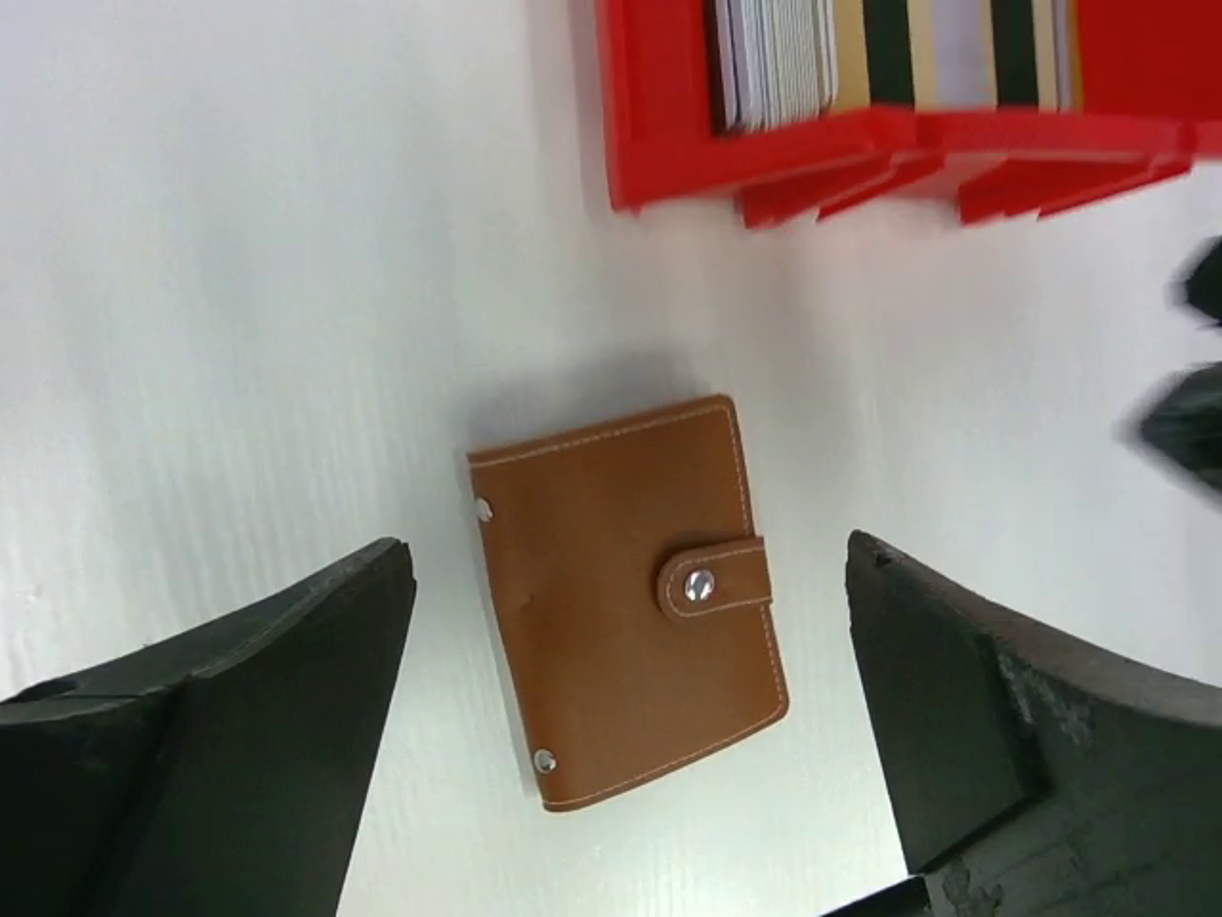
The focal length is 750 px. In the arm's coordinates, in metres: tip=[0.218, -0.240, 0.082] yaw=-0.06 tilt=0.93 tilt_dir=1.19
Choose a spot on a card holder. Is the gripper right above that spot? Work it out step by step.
Card holder: at (625, 554)
Going straight down, the gripper lands at: (544, 529)
Error right in the picture ≈ 0.023 m
Error up in the picture ≈ -0.008 m
Picture right, in the arm's axes = (cos(yaw), sin(yaw)) = (cos(-0.06), sin(-0.06)) = (0.998, -0.060)
Picture up, in the arm's axes = (-sin(yaw), cos(yaw)) = (0.060, 0.998)
Move = error right * picture right + error up * picture up = 0.023 * (0.998, -0.060) + (-0.008) * (0.060, 0.998) = (0.022, -0.009) m
Target = tip + move = (0.218, -0.240) + (0.022, -0.009) = (0.240, -0.249) m
Distance to move = sqrt(0.022^2 + (-0.009)^2) = 0.024 m
Lined up (within 0.02 m)? 0.024 >= 0.02, so no
